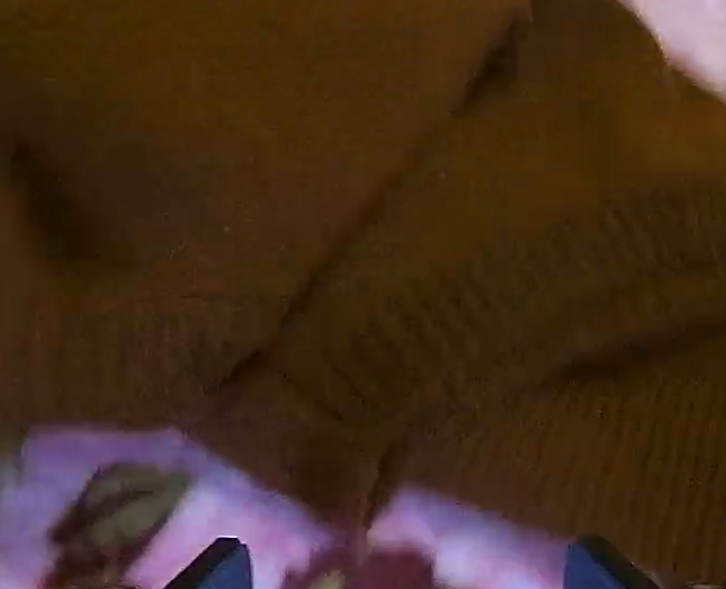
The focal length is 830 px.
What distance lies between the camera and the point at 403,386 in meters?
0.206

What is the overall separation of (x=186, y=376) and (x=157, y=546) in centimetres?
4.3

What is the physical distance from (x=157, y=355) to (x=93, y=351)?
16 millimetres

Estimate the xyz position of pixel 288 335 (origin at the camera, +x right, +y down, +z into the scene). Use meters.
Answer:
(-0.019, 0.010, 0.207)

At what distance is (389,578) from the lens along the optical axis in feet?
0.646

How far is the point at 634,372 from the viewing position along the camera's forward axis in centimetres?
21.8

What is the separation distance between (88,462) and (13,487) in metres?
0.022

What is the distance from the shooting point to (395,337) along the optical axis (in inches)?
8.23

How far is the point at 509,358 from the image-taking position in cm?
21.1

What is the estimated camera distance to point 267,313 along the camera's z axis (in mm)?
205

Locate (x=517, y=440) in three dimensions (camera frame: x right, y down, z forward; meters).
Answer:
(0.040, 0.037, 0.209)

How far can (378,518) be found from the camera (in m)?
0.206

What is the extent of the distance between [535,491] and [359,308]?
6.5 cm

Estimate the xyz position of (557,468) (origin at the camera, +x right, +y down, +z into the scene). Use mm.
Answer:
(50, 45, 207)

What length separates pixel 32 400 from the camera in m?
0.192

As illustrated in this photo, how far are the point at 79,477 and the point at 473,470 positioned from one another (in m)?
0.103

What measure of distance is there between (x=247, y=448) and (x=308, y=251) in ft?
0.171

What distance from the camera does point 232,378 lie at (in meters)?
0.206
